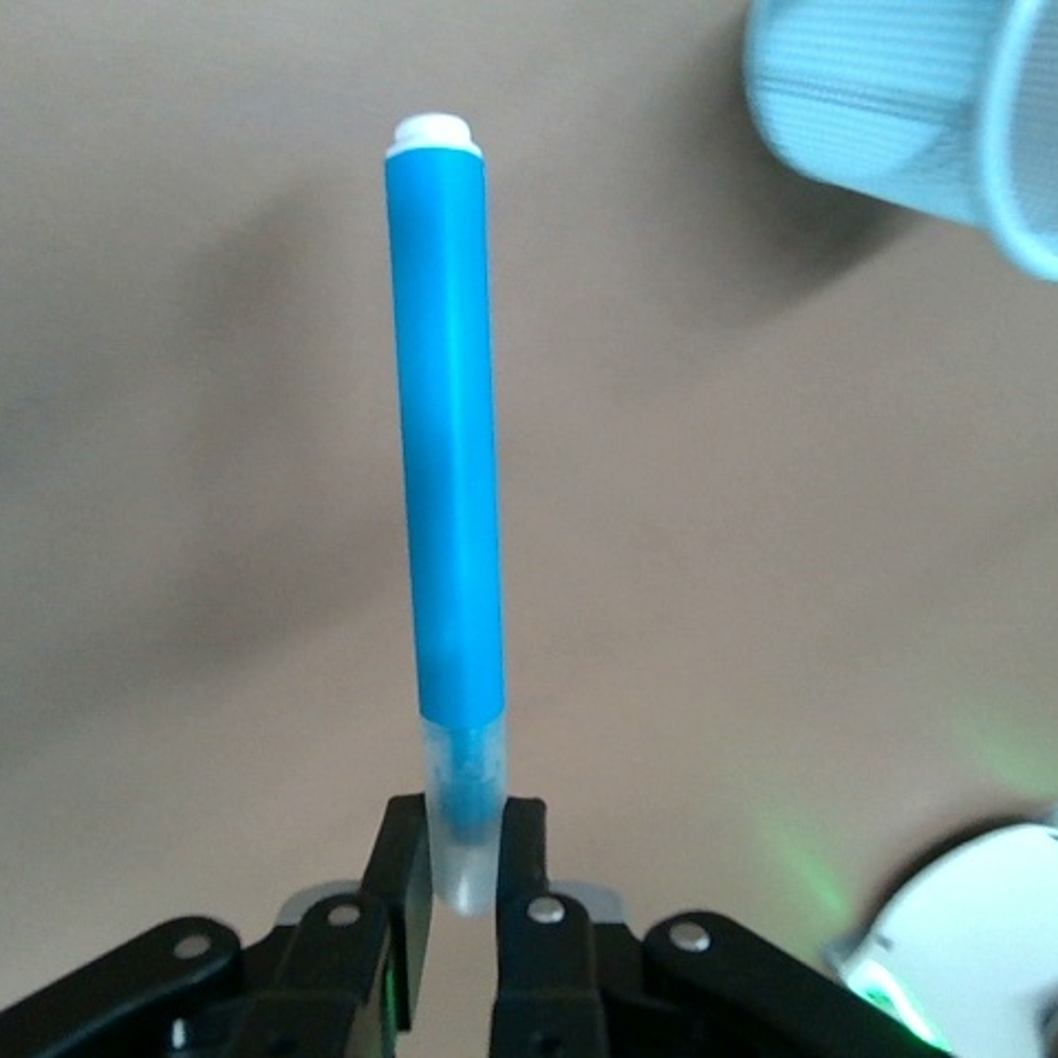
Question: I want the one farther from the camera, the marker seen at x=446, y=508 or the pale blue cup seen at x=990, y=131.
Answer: pale blue cup

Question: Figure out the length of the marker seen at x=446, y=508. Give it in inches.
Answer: 5

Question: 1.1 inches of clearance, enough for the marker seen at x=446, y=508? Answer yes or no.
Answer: yes

